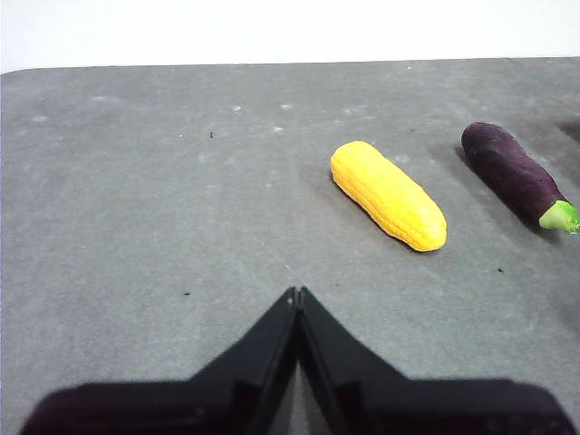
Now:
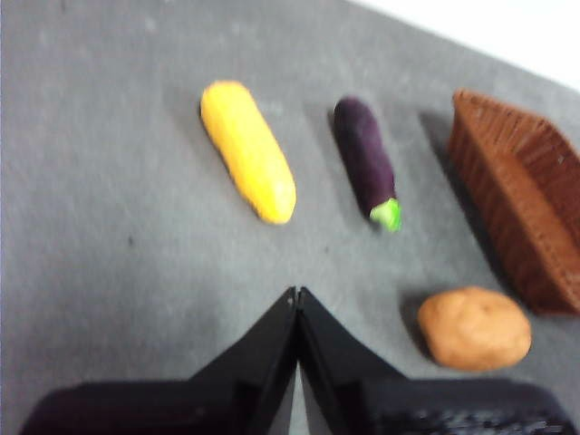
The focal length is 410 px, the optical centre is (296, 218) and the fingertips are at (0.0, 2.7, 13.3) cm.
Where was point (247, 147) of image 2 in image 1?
[382, 185]
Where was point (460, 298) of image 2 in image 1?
out of view
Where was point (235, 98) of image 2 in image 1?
[359, 150]
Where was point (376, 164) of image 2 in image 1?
[527, 171]
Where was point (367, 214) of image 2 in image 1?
[536, 224]
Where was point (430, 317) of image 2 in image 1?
out of view
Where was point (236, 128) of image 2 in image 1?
[367, 173]
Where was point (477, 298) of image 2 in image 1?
out of view
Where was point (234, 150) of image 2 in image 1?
[369, 193]
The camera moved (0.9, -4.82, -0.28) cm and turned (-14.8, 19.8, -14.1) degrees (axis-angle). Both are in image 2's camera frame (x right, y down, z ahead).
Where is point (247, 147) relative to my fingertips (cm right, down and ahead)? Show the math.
In image 1: (382, 185)
Lens distortion: small
Without the rotation = (382, 185) rotated by (14.8, -19.8, 14.1) degrees = (259, 81)
Shift in y = 81 - 147 = -66 px
Pixels from centre = 81 - 218 = -137 px
Depth = (focal length * move down - pixels from centre * move ahead) / shift = (410 * (-4.82) - (-137) * (-0.28)) / (-66) = (-1976.2 - 38.36) / (-66) = -2014.56 / (-66) = 30.5 cm
Right of the camera = (x - centre x) * depth / focal length = (247 - 296) * 30.5 / 410 = -3.6 cm
Down from the camera = (y - centre y) * depth / focal length = (147 - 218) * 30.5 / 410 = -5.3 cm
From the fingertips = (right, down, depth) - fingertips = (-3.6, -5.3, 30.5) - (0.0, 2.7, 13.3) = (-3.6, -8.0, 17.2) cm
Would closing now pinch that exact spot? no
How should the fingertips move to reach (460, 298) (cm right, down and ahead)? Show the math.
In image 1: out of view, so can't triangulate
Depth by eye: about 28.8 cm
Right of the camera = (x - centre x) * depth / focal length = (460 - 296) * 28.8 / 410 = 11.5 cm
Down from the camera = (y - centre y) * depth / focal length = (298 - 218) * 28.8 / 410 = 5.6 cm
From the fingertips = (right, down, depth) - fingertips = (11.5, 5.6, 28.8) - (0.0, 2.7, 13.3) = (11.5, 2.9, 15.5) cm
Would closing now pinch that exact spot? no
